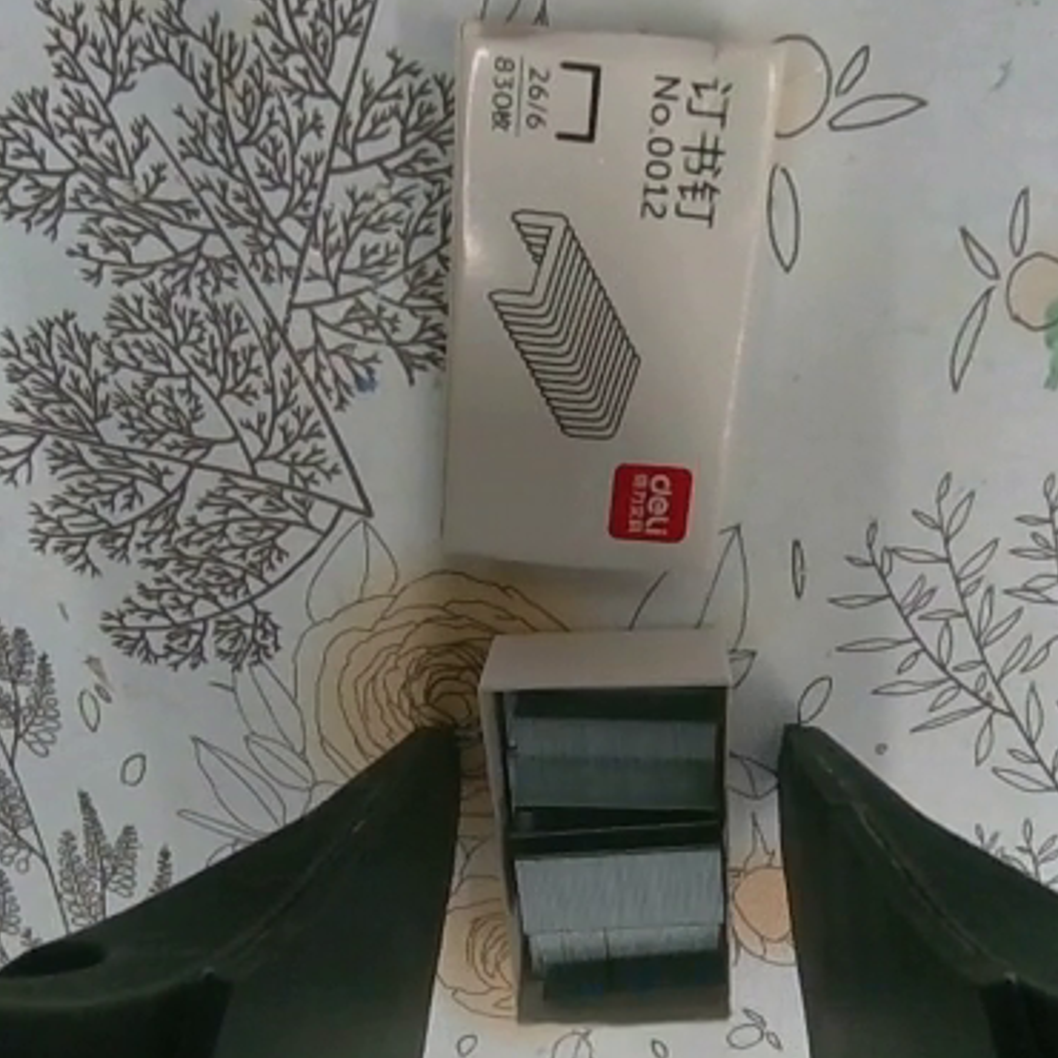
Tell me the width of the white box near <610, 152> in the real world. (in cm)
2.9 centimetres
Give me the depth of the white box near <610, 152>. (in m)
0.108 metres
